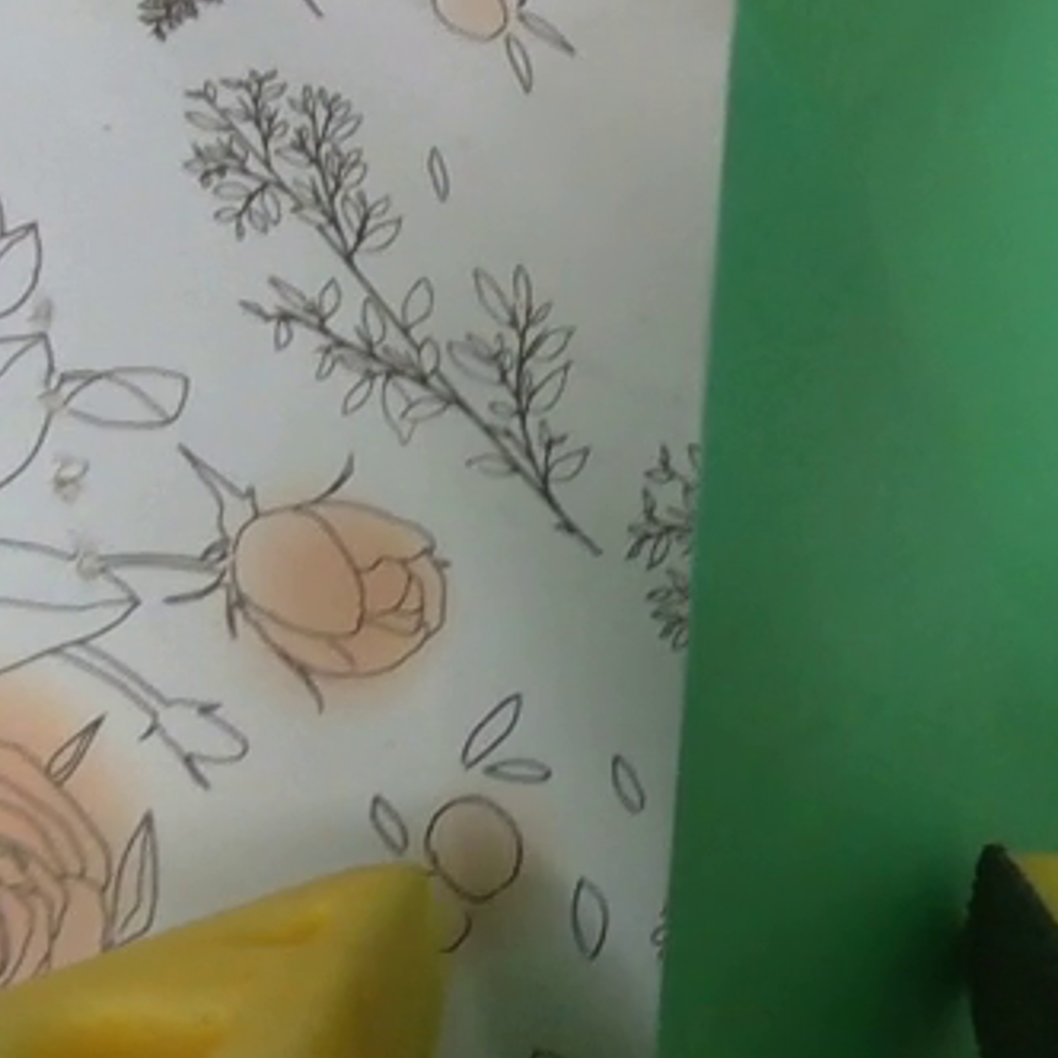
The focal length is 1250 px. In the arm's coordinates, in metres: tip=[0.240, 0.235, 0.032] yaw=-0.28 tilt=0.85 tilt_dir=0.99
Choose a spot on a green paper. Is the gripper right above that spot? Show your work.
Green paper: pixel (938, 632)
Going straight down, the gripper lands at: (711, 916)
Error right in the image ~ 0.020 m
Error up in the image ~ 0.022 m
Image right, in the arm's axes = (cos(yaw), sin(yaw)) = (cos(-0.28), sin(-0.28)) = (0.961, -0.276)
Image up, in the arm's axes = (-sin(yaw), cos(yaw)) = (0.276, 0.961)
Move = error right * image right + error up * image up = 0.020 * (0.961, -0.276) + 0.022 * (0.276, 0.961) = (0.025, 0.016) m
New position = tip + move = (0.240, 0.235) + (0.025, 0.016) = (0.265, 0.251) m
Distance to move = sqrt(0.025**2 + 0.016**2) = 0.030 m
Lined up (within 0.02 m)? 0.030 >= 0.02, so no
